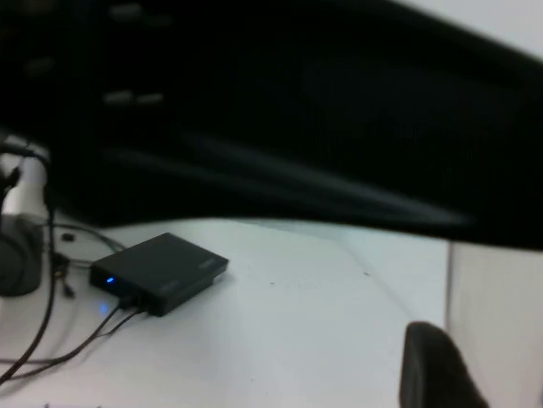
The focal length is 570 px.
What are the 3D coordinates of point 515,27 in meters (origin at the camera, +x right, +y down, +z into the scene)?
(0.261, -0.190, 0.622)

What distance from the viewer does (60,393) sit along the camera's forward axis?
361mm

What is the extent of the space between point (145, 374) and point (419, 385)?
0.35 meters

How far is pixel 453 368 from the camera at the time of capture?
0.10 meters

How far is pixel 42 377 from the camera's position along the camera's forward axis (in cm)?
36.9

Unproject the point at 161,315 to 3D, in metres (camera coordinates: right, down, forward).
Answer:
(-0.092, 0.093, 0.479)

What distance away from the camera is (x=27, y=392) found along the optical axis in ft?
1.16

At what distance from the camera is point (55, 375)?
375mm

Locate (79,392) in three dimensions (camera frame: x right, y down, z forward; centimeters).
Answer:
(-12.3, 12.0, 36.8)

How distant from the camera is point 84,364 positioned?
0.39m

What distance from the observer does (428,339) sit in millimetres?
105

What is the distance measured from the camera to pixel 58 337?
16.27 inches

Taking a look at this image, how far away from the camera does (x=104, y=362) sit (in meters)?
0.40
